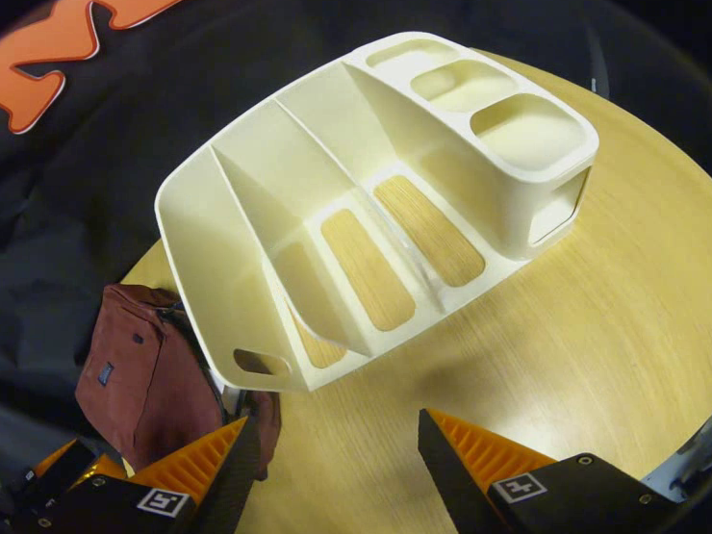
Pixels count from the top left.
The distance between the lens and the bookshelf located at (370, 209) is 15 inches.
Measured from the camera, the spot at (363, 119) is 12 inches away.
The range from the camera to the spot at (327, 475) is 10 inches.
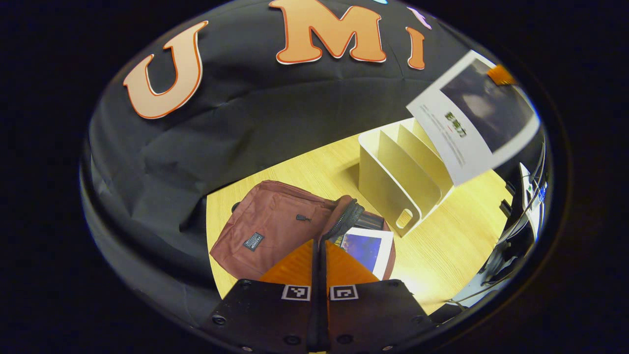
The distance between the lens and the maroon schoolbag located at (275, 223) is 14 inches.
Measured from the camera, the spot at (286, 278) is 3 inches away.
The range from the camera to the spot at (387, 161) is 17 inches.
